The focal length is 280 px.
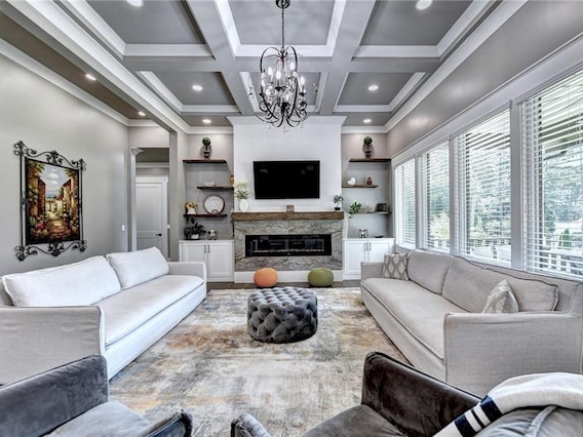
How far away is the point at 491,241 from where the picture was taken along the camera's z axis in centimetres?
295

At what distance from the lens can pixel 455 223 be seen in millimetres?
3610

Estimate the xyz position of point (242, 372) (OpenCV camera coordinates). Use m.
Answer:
(-0.39, 1.25, 2.25)

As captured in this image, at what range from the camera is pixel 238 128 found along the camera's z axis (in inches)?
227

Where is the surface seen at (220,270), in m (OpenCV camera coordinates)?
(-1.46, 1.06, 5.71)

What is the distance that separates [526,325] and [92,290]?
348 cm

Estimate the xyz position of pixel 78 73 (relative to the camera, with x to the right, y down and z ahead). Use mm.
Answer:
(-3013, -2056, 3960)

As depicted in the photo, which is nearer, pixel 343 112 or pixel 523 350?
pixel 523 350

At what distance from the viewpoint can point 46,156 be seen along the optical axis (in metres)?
3.99

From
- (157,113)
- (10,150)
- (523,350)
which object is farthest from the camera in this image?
(157,113)

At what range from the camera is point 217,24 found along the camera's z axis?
286 cm

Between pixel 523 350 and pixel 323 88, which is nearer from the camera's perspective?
pixel 523 350

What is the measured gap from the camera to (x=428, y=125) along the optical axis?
4175mm

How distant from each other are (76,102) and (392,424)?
5.88 meters

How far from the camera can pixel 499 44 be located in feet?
8.73

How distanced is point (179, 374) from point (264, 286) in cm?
290

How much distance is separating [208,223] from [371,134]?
4.15 meters

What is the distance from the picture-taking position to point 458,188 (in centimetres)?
355

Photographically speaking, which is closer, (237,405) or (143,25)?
(237,405)

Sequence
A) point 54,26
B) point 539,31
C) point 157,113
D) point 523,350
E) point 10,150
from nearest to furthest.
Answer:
point 523,350
point 539,31
point 54,26
point 10,150
point 157,113

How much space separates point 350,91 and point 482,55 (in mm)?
2116

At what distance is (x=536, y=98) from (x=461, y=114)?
3.38 feet

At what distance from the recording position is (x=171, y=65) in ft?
11.8
